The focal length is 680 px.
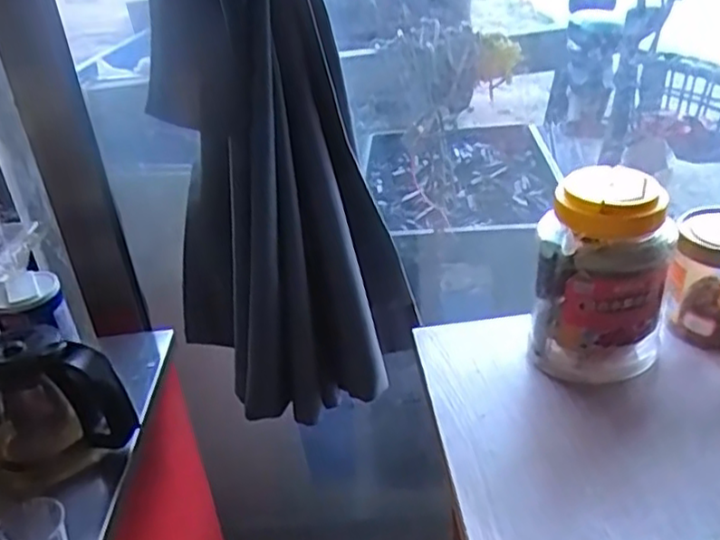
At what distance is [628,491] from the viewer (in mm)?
492

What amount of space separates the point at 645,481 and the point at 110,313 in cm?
71.3

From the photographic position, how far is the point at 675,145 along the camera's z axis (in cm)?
163.7

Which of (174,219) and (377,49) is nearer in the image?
(377,49)

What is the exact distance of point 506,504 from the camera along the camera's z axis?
1.591 ft

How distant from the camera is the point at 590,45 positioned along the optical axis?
228.8cm

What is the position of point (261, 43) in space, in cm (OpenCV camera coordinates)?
(-9.2, -21.3, 64.4)

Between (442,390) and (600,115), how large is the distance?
2215mm

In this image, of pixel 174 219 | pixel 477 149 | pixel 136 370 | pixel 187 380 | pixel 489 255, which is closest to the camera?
pixel 136 370

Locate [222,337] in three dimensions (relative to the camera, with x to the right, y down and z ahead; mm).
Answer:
(-156, 77, 783)

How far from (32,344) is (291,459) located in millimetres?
545

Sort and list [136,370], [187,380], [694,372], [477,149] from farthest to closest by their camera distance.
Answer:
[477,149]
[187,380]
[136,370]
[694,372]

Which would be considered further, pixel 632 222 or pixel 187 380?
pixel 187 380

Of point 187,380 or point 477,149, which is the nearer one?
point 187,380

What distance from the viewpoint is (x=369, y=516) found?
1.316 metres

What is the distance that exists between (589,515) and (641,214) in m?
0.227

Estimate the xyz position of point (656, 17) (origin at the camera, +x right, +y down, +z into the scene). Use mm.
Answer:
(778, -662, 1770)

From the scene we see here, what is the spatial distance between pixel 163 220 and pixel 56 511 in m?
0.606

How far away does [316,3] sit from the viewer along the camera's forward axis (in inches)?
25.55

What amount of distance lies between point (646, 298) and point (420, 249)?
2.010 ft

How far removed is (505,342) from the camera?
641 mm

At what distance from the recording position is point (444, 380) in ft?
1.992

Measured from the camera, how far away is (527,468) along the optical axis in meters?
0.515
